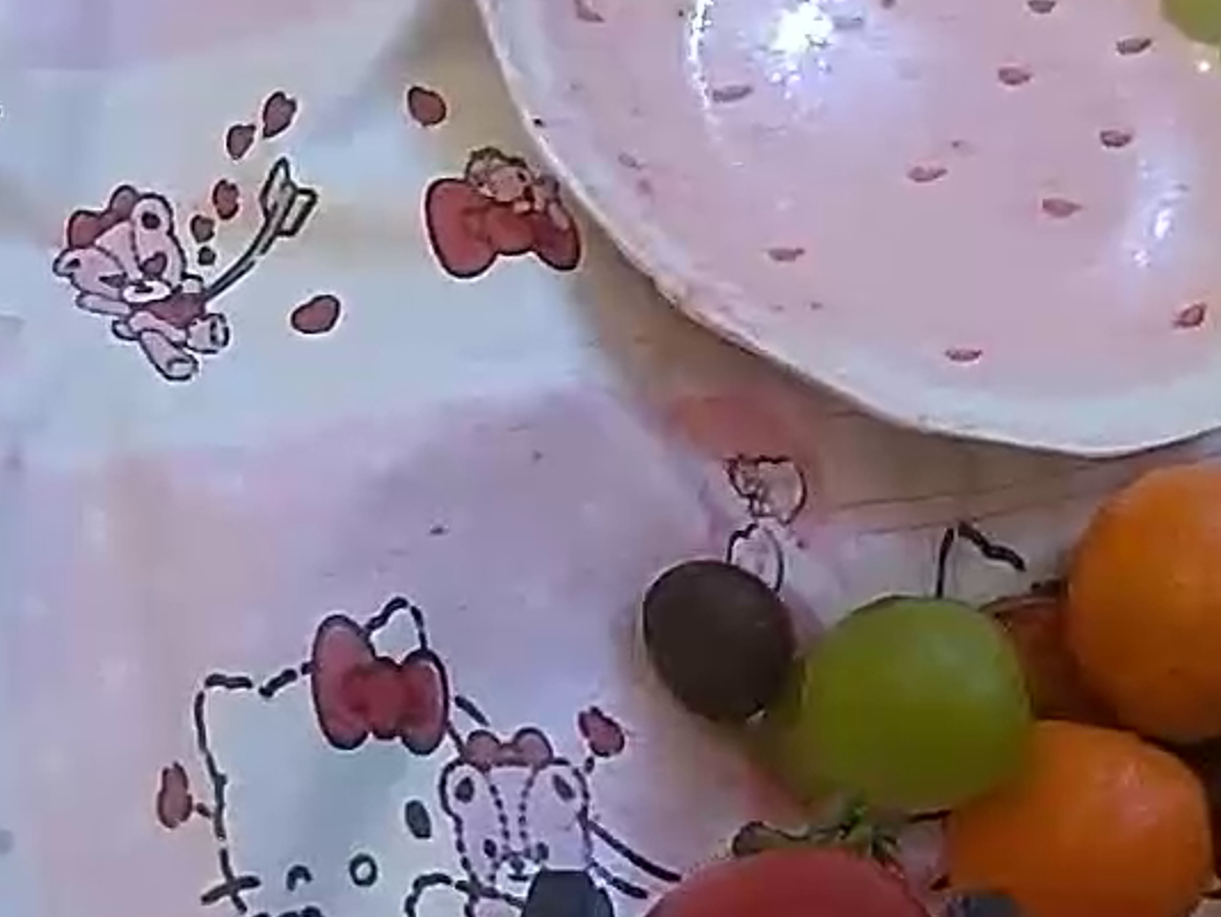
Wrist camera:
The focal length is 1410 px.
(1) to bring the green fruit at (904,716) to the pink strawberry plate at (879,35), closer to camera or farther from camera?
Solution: farther
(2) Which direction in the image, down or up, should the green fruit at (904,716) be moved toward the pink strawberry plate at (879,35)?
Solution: up
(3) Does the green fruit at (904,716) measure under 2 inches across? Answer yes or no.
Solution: yes
